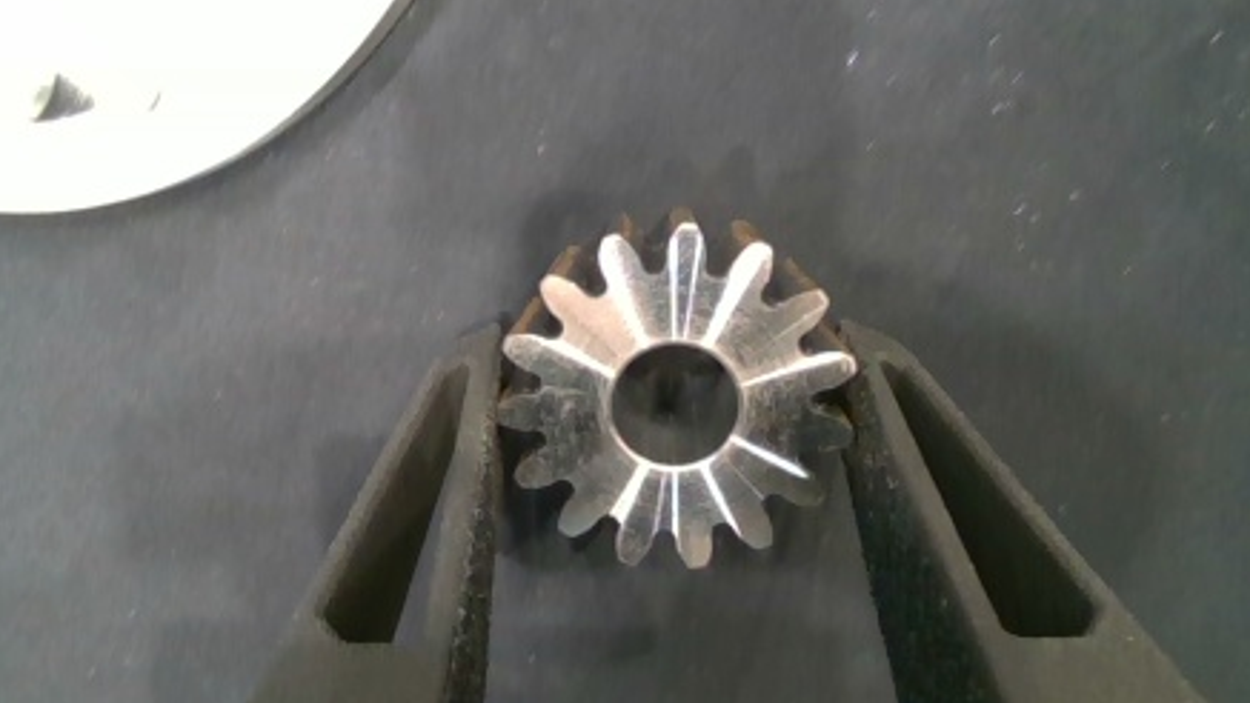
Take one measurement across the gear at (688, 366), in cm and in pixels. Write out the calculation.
True size ≈ 3.8 cm
Endpoints: (614, 522), (747, 243)
Size in pixels = √((747 - 614)² + (522 - 243)²) = 309 px
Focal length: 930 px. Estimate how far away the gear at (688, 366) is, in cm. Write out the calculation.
Depth = focal length · true size / size in pixels = 930 · 3.8 / 309 = 11.4 cm
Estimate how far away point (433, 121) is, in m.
0.126
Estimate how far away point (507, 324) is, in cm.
13.2
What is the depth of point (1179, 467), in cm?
13.1
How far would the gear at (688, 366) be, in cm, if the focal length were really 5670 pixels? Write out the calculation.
Depth = focal length · true size / size in pixels = 5670 · 3.8 / 309 = 69.7 cm
